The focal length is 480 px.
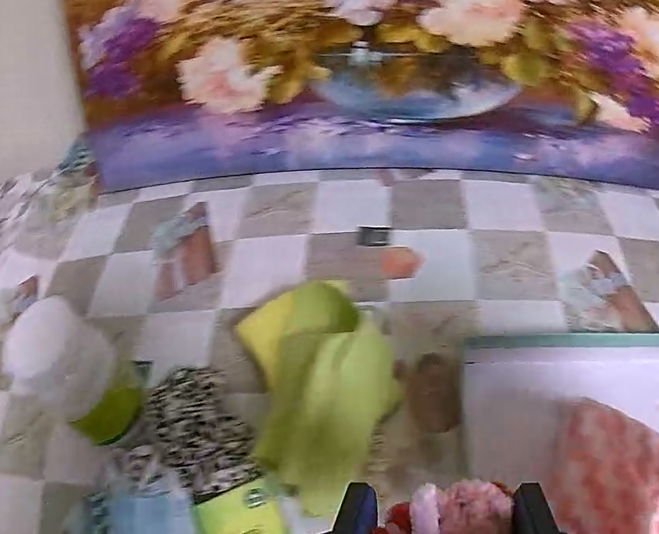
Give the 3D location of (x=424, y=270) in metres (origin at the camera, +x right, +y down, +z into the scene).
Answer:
(0.068, 0.002, 0.343)

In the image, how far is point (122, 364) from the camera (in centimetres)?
27.7

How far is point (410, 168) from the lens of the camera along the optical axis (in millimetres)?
424

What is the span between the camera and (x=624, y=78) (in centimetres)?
33.5

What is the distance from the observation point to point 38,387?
0.222 meters

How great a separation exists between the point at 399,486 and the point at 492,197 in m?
0.250

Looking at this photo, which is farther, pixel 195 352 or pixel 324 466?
pixel 195 352

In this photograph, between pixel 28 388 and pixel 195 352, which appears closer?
pixel 28 388

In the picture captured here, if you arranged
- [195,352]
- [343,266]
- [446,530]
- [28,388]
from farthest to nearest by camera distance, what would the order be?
[343,266] → [195,352] → [28,388] → [446,530]

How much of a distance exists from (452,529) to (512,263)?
0.275 m

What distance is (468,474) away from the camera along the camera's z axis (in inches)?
9.29

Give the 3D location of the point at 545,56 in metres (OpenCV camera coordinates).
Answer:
(0.161, -0.182, 0.341)

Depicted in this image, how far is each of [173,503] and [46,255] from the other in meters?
0.300

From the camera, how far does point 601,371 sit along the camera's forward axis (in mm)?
269

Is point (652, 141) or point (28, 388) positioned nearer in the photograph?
point (28, 388)

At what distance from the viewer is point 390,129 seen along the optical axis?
40.4 cm

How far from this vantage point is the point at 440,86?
374mm

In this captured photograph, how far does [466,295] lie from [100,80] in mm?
381

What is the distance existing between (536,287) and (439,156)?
0.153 m

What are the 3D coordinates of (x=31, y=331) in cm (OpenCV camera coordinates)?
(-16.8, 2.4, 23.1)

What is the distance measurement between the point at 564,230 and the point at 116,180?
0.423m

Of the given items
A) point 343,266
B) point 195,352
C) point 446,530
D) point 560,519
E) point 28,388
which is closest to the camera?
point 446,530

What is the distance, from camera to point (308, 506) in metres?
0.206
